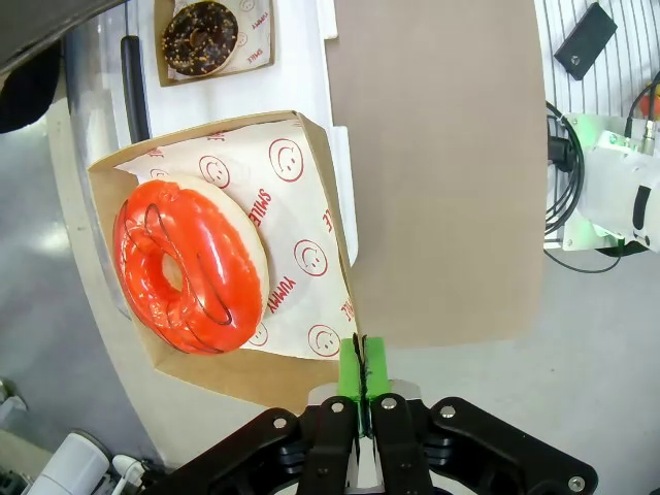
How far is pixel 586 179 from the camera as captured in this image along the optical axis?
1.608ft

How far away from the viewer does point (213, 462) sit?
8.6cm

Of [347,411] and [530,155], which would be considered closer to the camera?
[347,411]

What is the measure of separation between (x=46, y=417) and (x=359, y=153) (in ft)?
10.354

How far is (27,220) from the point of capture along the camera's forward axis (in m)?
1.508

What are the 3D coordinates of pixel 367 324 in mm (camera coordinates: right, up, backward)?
(52, -98, -503)

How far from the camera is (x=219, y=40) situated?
1.162ft

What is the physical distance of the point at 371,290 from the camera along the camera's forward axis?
0.483 m

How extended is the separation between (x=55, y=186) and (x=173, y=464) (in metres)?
1.856

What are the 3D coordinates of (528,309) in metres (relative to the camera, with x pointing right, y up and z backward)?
(0.284, -0.081, -0.478)

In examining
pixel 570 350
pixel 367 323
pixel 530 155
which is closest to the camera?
pixel 530 155

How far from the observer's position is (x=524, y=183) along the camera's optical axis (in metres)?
0.415

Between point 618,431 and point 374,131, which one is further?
point 618,431

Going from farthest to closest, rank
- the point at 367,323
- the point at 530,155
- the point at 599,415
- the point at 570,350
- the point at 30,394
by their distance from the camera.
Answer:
the point at 30,394
the point at 599,415
the point at 570,350
the point at 367,323
the point at 530,155

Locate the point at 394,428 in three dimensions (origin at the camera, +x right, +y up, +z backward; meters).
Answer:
(0.018, -0.049, -0.096)

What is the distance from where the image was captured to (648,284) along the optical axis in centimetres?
122.6

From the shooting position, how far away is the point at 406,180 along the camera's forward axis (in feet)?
1.405

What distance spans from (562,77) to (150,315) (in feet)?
2.115

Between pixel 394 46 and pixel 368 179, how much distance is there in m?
0.160

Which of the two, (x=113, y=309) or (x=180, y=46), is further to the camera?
(x=113, y=309)

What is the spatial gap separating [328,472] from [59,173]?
6.141 feet

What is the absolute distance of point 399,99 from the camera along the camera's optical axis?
15.54 inches

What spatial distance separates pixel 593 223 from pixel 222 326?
2.035 feet
